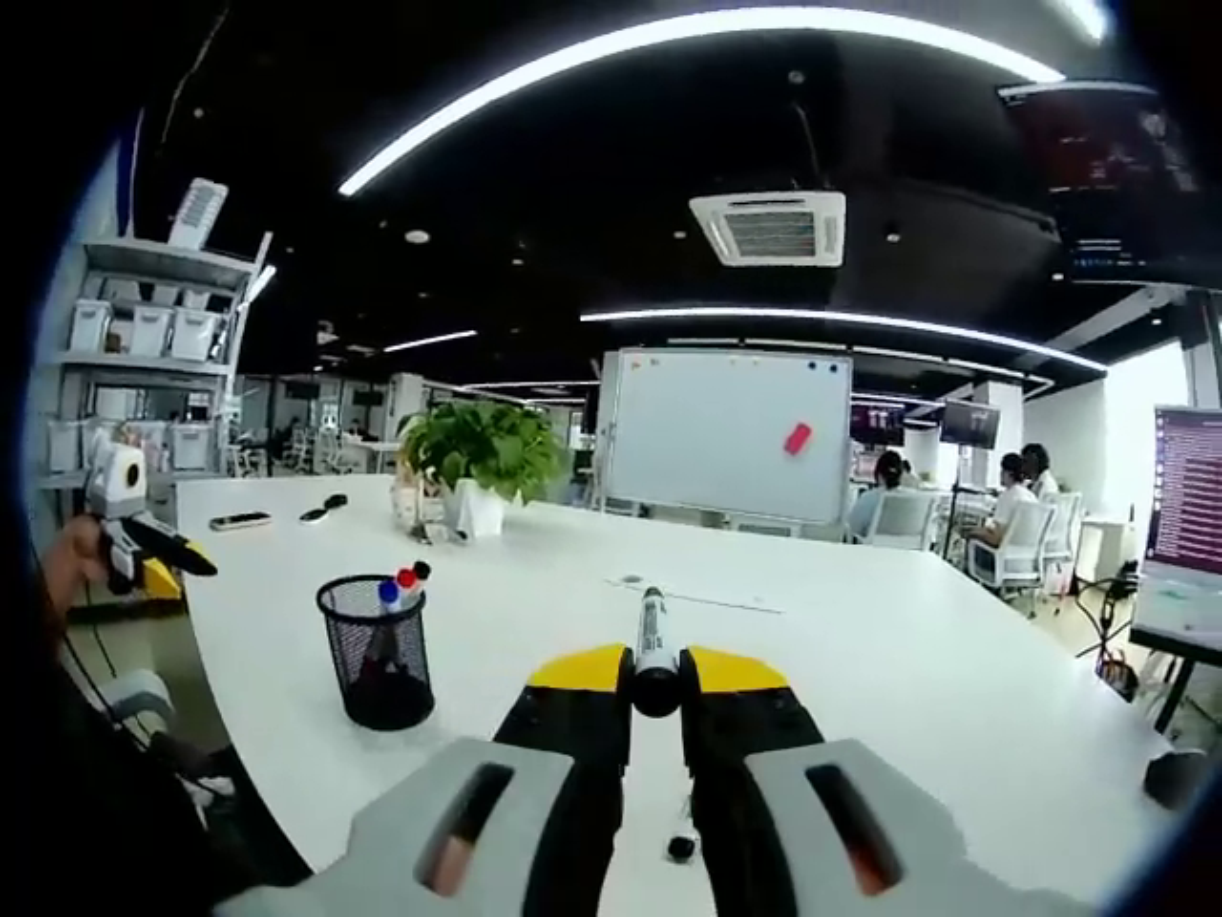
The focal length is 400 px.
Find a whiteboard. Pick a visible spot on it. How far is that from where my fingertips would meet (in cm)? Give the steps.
Where the fingertips would meet: at (673, 630), depth ~ 12.8 cm
Whiteboard: at (707, 419), depth ~ 145.6 cm
Forward = object depth - fingertip depth = 145.6 - 12.8 = 132.8 cm
Right of the fingertips ~ 23.4 cm
Down from the fingertips ~ -22.8 cm
Distance = sqrt(forward**2 + right**2 + down**2) = sqrt(132.8**2 + 23.4**2 + (-22.8)**2) = 136.8 cm
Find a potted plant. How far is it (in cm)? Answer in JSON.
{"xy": [489, 453], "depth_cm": 75.9}
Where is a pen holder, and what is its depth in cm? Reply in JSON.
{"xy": [379, 658], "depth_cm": 20.8}
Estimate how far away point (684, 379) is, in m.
1.49
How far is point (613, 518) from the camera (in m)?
1.22
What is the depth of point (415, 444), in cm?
80.0
